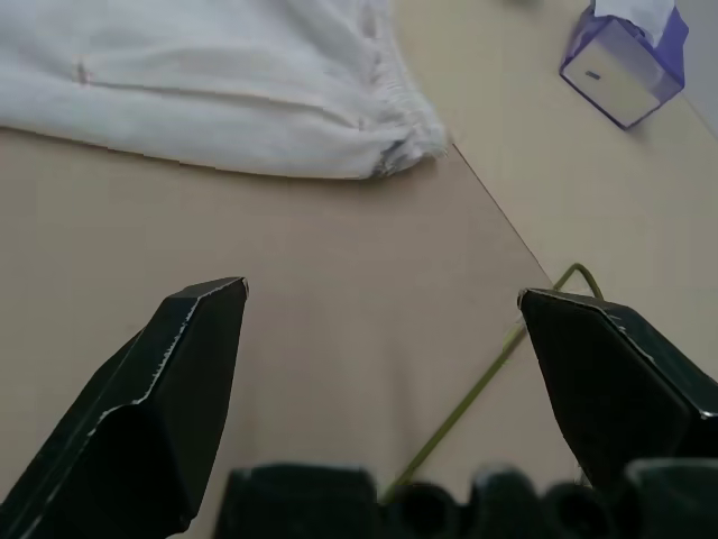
Prompt: closer to camera: the point at (x=93, y=138) or the point at (x=615, y=446)?
Response: The point at (x=615, y=446)

Prompt: Could you tell me how far apart the point at (x=93, y=138) and the point at (x=457, y=221) really are? Round it.
Response: Roughly 20 centimeters

Prompt: Along the viewing direction, how far away is the point at (x=445, y=166)? Round it.
Response: Roughly 30 centimeters

Prompt: the point at (x=587, y=104) further than 28 centimeters from cam
(yes/no)
Response: Yes

